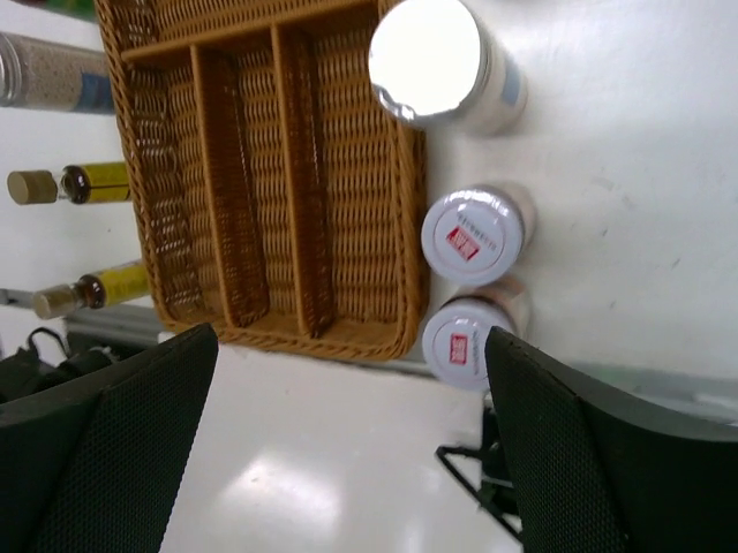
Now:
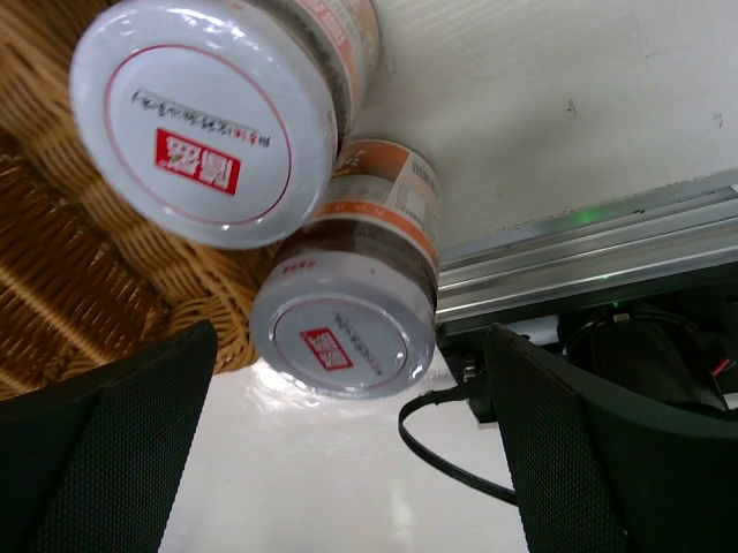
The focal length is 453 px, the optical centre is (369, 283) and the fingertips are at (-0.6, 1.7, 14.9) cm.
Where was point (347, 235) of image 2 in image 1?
[488, 304]
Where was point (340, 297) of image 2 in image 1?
[477, 325]
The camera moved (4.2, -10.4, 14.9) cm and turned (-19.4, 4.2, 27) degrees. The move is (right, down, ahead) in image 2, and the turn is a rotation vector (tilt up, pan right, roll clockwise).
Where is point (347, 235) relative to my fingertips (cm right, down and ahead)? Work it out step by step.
In image 1: (488, 304)
Lens distortion: small
Without the rotation = (488, 304) rotated by (19.4, -4.2, -27) degrees = (420, 101)
Parallax in y = 101 - 235 = -134 px
Pixels from centre = 101 - 283 = -182 px
Depth = (focal length × move down - pixels from centre × move ahead) / parallax = (453 × (-10.4) - (-182) × 14.9) / (-134) = (-4711.2 - (-2711.8)) / (-134) = -1999.4 / (-134) = 14.9 cm
Right of the camera = (x - centre x) × depth / focal length = (347 - 369) × 14.9 / 453 = -0.7 cm
Down from the camera = (y - centre y) × depth / focal length = (235 - 283) × 14.9 / 453 = -1.6 cm
From the fingertips = (right, down, depth) - fingertips = (-0.7, -1.6, 14.9) - (-0.6, 1.7, 14.9) = (-0.1, -3.3, 0.0) cm
Between the fingers? no
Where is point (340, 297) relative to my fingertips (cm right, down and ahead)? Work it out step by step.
In image 1: (477, 325)
Lens distortion: small
Without the rotation = (477, 325) rotated by (19.4, -4.2, -27) degrees = (418, 127)
Parallax in y = 127 - 297 = -170 px
Pixels from centre = 127 - 283 = -156 px
Depth = (focal length × move down - pixels from centre × move ahead) / parallax = (453 × (-10.4) - (-156) × 14.9) / (-170) = (-4711.2 - (-2324.4)) / (-170) = -2386.8 / (-170) = 14.0 cm
Right of the camera = (x - centre x) × depth / focal length = (340 - 369) × 14.0 / 453 = -0.9 cm
Down from the camera = (y - centre y) × depth / focal length = (297 - 283) × 14.0 / 453 = 0.4 cm
From the fingertips = (right, down, depth) - fingertips = (-0.9, 0.4, 14.0) - (-0.6, 1.7, 14.9) = (-0.3, -1.3, -0.9) cm
Between the fingers? maybe
